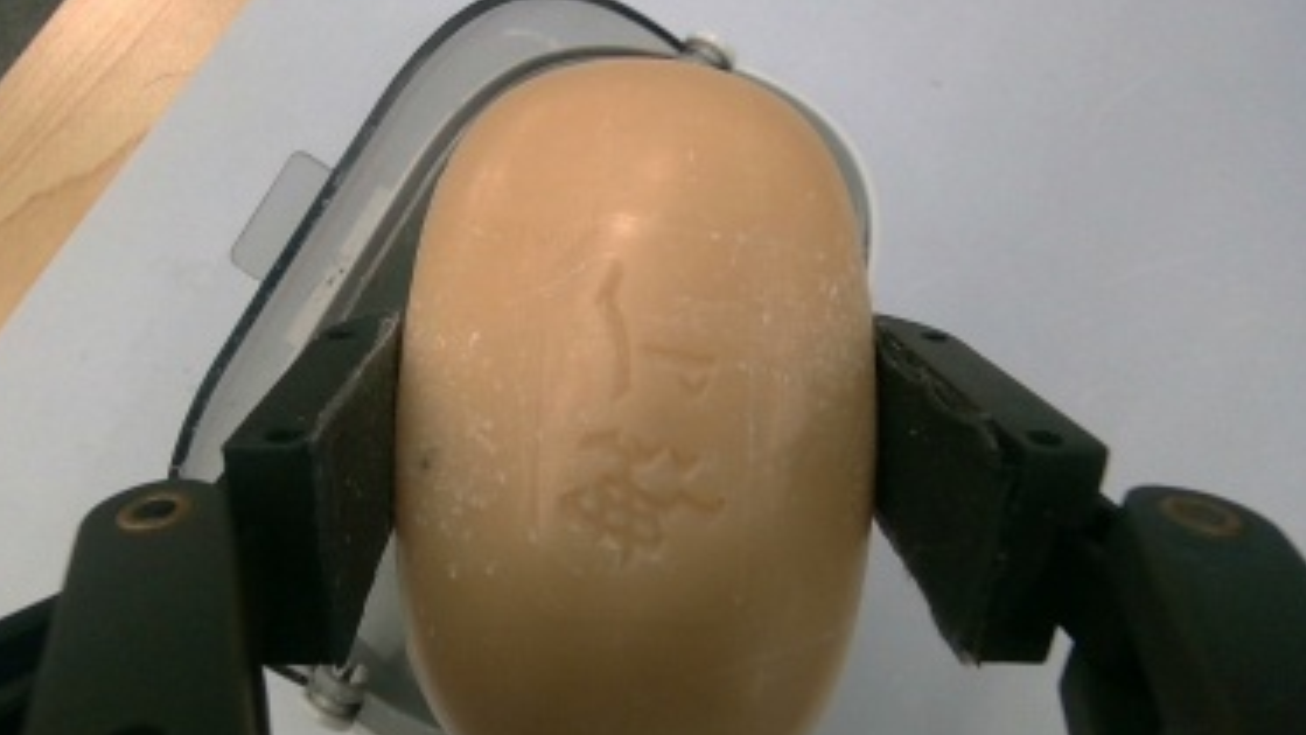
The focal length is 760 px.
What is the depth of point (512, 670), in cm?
8.4
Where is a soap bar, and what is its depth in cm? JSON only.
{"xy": [635, 400], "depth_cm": 8.0}
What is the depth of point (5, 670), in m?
0.066
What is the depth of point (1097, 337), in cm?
17.0
